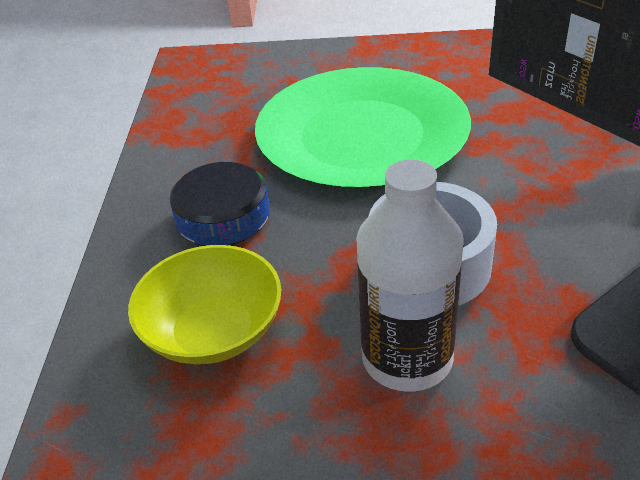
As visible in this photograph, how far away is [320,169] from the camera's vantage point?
689 mm

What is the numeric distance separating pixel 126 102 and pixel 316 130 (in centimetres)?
166.2

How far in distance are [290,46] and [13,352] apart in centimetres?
100.0

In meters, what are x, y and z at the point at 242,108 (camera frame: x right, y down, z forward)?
(-0.085, -0.144, 0.800)

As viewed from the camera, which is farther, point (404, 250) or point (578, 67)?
point (578, 67)

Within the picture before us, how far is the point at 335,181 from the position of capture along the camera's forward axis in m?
0.664

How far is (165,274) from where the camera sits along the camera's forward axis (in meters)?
0.573

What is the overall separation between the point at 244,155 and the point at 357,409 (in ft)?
1.064

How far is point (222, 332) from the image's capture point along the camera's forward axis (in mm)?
555

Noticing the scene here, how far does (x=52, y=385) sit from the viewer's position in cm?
53.3

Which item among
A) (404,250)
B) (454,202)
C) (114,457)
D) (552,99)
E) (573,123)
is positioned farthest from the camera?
(573,123)

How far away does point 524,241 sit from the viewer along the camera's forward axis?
0.613m

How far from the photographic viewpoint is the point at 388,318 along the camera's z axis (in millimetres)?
463

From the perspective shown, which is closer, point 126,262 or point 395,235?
point 395,235

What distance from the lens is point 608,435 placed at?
0.472 metres

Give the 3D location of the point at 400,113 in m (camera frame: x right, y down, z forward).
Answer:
(0.084, -0.132, 0.764)

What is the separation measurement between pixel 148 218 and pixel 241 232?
0.332ft

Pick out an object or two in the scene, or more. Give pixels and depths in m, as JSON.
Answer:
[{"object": "plate", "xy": [361, 125], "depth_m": 0.752}, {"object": "bowl", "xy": [205, 303], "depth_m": 0.578}]
